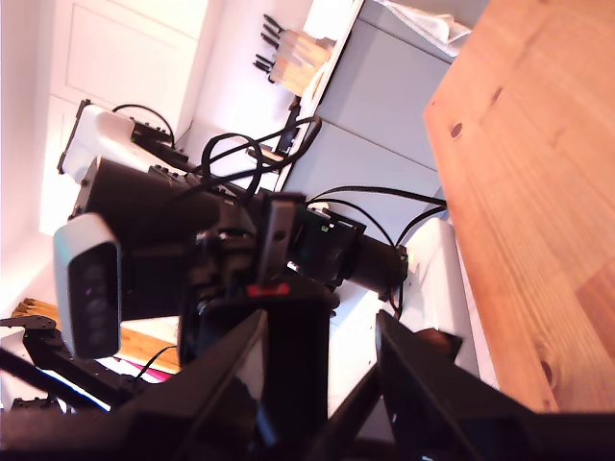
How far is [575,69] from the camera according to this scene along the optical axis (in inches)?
15.68

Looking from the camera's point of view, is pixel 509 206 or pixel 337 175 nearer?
pixel 509 206

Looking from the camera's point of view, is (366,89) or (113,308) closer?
(113,308)

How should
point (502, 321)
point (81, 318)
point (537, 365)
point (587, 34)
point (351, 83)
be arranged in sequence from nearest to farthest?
point (81, 318), point (537, 365), point (502, 321), point (587, 34), point (351, 83)

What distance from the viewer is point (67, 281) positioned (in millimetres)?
209

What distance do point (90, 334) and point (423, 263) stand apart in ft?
1.252

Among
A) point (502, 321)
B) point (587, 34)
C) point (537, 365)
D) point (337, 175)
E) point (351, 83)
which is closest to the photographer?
point (537, 365)

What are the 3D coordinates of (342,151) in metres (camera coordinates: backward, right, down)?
(-2.160, 0.142, -0.406)

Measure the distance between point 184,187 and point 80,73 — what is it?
2.581m

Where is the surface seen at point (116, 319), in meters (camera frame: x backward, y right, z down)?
(-0.232, -0.105, 0.046)

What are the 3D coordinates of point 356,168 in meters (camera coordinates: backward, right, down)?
(-2.194, 0.217, -0.325)

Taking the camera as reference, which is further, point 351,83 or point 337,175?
point 337,175

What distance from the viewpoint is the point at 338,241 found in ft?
1.605

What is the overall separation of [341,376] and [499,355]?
0.313 metres

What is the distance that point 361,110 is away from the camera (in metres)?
2.057

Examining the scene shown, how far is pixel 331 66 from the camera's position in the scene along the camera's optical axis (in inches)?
78.39

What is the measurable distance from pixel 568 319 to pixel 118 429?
0.305 meters

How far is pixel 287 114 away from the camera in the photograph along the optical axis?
2.640 m

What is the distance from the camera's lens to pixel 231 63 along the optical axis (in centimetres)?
252.9

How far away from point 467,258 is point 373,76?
171.3cm

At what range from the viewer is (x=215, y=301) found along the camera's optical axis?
7.58 inches

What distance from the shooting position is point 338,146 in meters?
2.151

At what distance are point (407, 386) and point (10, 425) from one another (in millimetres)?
76
